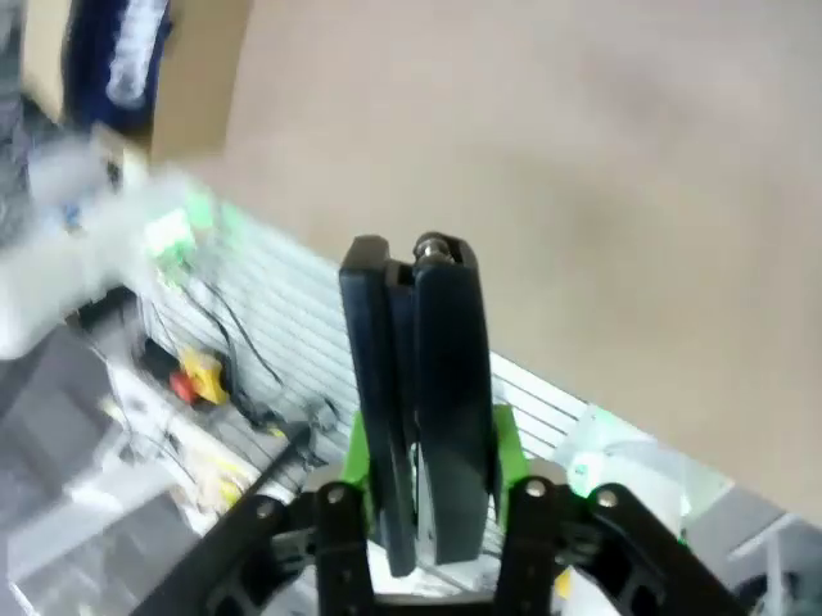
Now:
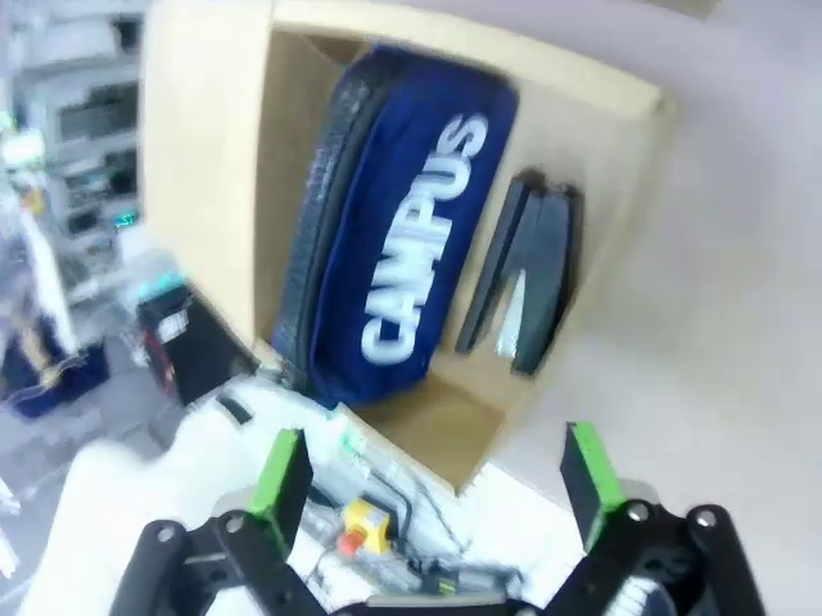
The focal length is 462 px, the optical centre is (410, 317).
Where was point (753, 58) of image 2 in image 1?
out of view
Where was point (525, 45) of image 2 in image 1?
out of view
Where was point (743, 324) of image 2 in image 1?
[324, 28]
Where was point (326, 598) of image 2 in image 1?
[181, 462]
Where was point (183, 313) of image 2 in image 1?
hidden
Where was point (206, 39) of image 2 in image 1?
out of view
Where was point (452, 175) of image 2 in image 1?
out of view
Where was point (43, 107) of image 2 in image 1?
out of view
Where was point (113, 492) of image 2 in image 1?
out of view
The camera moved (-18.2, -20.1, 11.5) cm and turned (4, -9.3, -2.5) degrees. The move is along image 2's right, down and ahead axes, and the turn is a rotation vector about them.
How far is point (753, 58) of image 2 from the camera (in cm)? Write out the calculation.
In image 1: out of view, so can't triangulate
Depth ≈ 14.6 cm
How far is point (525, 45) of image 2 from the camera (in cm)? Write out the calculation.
In image 1: out of view, so can't triangulate
Depth ≈ 13.2 cm
